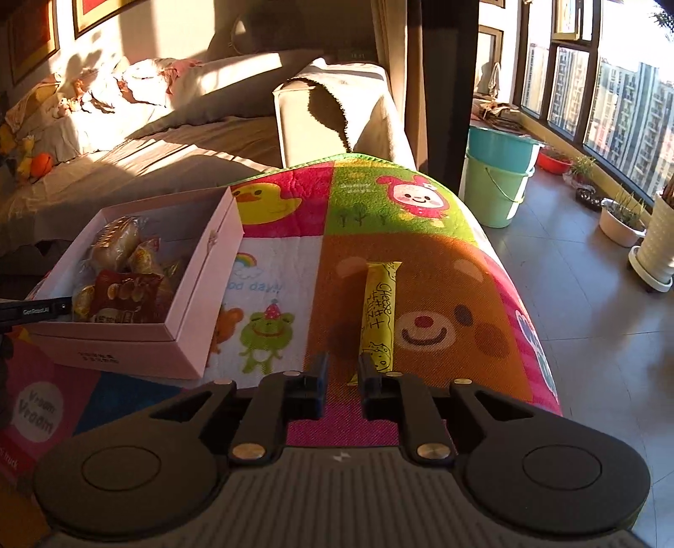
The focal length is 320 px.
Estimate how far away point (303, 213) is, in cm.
39.7
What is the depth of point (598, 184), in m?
1.648
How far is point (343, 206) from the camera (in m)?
0.399
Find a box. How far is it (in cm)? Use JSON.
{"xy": [167, 345], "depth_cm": 19.5}
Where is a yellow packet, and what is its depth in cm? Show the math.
Location: (380, 286)
Endpoints: (362, 314), (394, 317)
Apparent span = √((394 - 362)² + (317 - 314)²) = 32 px
True span ≈ 2.4 cm
Depth = focal length · true span / apparent span = 320 · 2.4 / 32 = 24.0 cm
